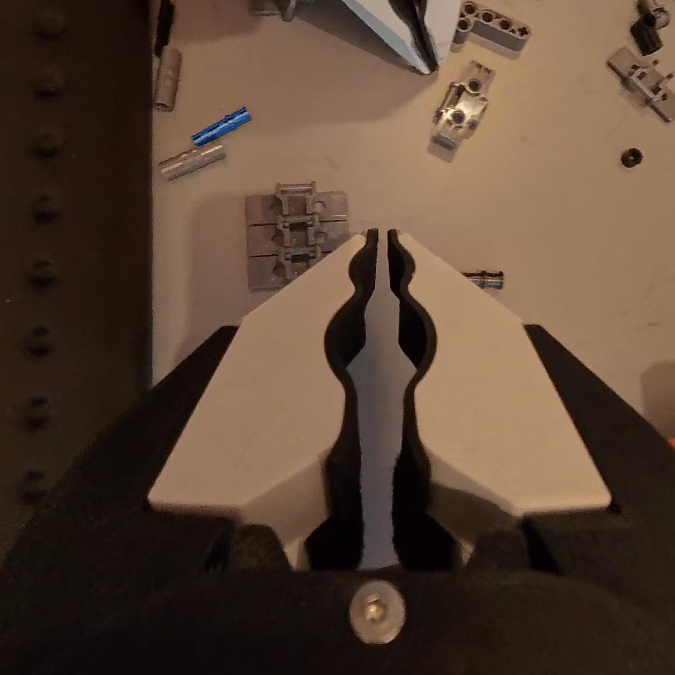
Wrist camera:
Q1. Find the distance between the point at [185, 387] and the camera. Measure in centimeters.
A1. 8.5

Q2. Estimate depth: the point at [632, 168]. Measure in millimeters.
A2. 185

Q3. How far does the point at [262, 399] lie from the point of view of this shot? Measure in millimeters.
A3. 82

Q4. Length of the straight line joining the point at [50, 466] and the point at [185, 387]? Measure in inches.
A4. 4.0

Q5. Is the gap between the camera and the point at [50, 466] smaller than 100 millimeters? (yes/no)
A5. No.

